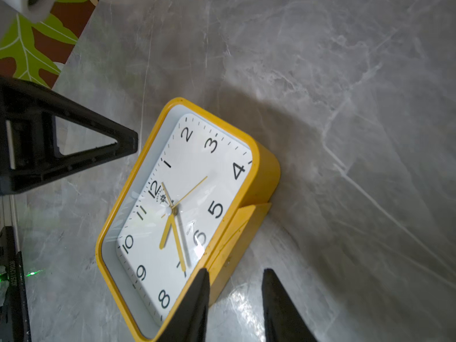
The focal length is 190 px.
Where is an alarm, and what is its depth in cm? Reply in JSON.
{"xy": [191, 207], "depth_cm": 14.0}
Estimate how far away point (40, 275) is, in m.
0.284
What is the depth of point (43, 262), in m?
0.287
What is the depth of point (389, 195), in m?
0.112
